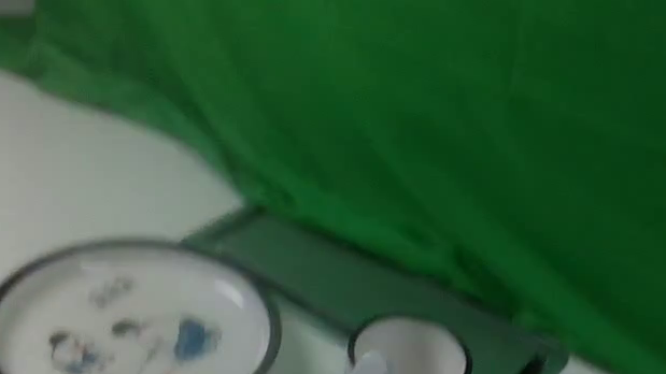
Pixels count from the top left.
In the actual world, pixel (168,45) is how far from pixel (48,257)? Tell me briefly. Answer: Around 26.4 cm.
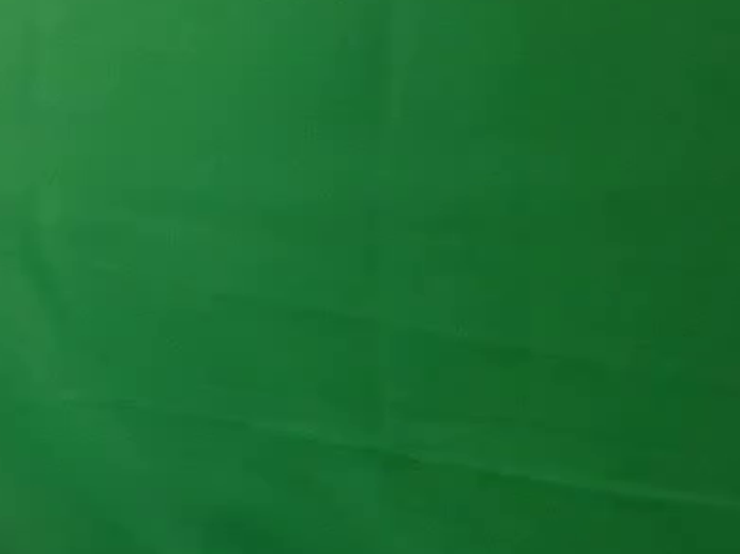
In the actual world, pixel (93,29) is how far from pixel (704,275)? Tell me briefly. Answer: Around 30.3 cm.
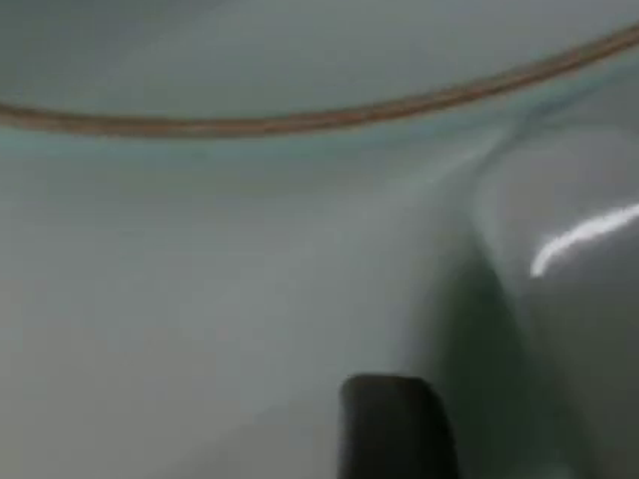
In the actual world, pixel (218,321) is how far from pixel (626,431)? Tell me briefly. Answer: Around 4.0 cm.
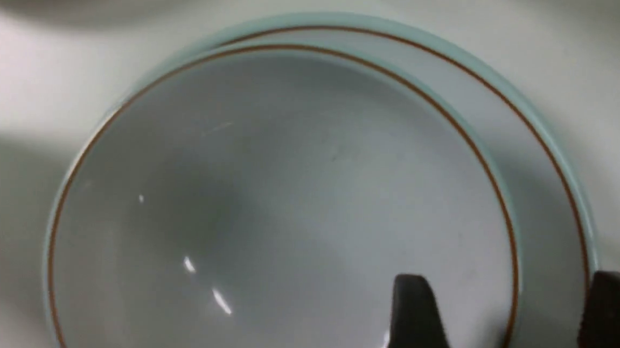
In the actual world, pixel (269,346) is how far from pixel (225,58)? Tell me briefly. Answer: Around 10.2 cm.
